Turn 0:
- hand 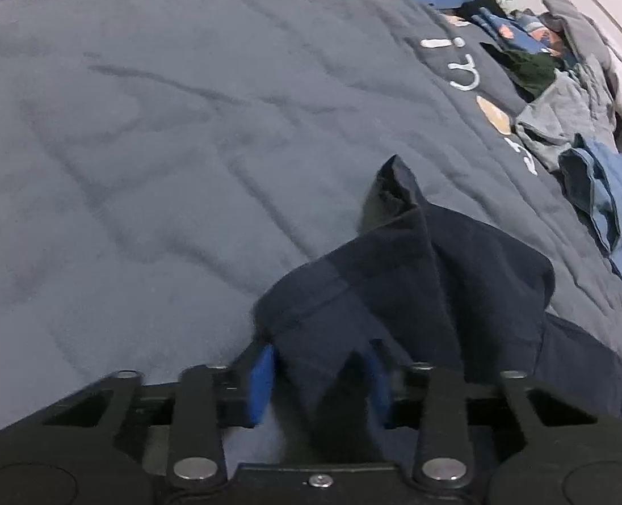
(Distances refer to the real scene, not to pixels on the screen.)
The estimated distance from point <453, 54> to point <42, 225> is 44.3 cm.
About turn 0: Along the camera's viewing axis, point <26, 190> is 14.0 cm out.
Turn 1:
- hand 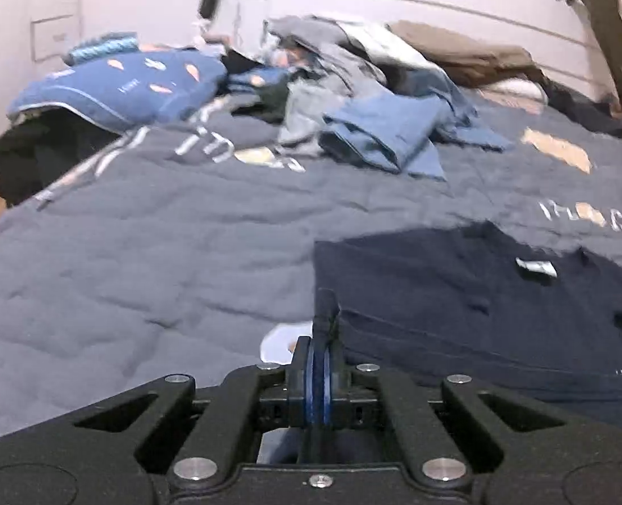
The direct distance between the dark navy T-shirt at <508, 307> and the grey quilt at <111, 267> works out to 38.3 cm.
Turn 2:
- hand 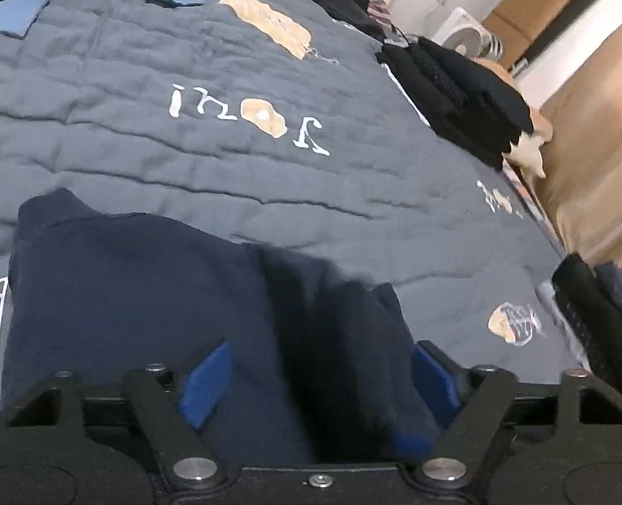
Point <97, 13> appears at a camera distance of 38.7 cm.
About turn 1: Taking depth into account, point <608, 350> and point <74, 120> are 99.8 cm apart.
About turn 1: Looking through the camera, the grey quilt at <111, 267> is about 37.8 cm away.
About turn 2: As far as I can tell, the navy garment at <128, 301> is 16.0 cm from the camera.
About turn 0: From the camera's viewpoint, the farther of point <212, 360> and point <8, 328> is point <212, 360>.
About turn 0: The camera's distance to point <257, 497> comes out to 5.7 cm.
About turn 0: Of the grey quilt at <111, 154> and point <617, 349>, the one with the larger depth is point <617, 349>.
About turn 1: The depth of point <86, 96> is 75.2 cm.
